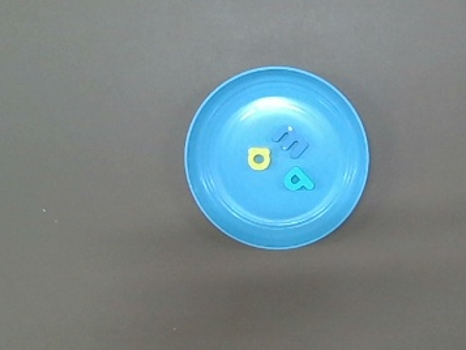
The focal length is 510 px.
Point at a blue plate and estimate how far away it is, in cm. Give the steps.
Location: (276, 150)
Endpoints: (186, 158), (368, 158)
Apparent span = 368 − 186 = 182 px
Actual span ≈ 19.6 cm
Depth = focal length × actual span ÷ apparent span = 510 × 19.6 ÷ 182 = 54.9 cm
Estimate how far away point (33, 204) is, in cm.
57.1
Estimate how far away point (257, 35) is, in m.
0.549
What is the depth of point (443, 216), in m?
0.574
